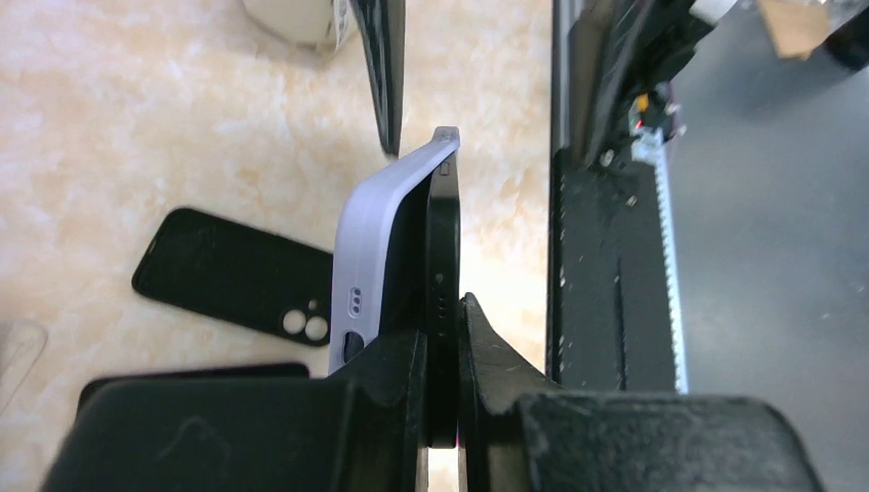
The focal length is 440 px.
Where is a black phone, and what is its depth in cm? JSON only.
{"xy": [221, 269], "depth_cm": 33.9}
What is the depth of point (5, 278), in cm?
30.4
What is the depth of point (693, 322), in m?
0.431
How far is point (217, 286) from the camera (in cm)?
33.4
